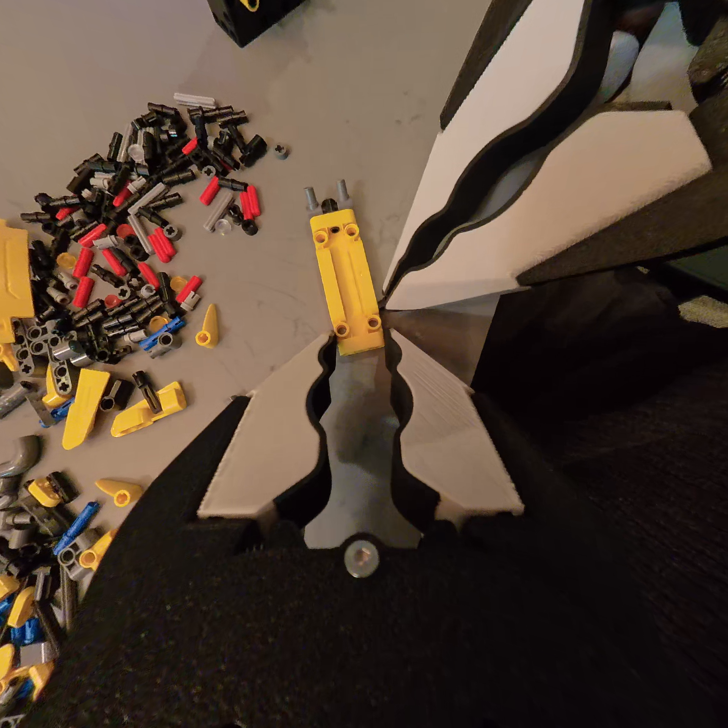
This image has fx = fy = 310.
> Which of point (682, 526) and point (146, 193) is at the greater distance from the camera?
Point (146, 193)
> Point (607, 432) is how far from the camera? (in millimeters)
Approx. 170 mm
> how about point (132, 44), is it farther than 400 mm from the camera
No
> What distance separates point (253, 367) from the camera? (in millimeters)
Approx. 156 mm
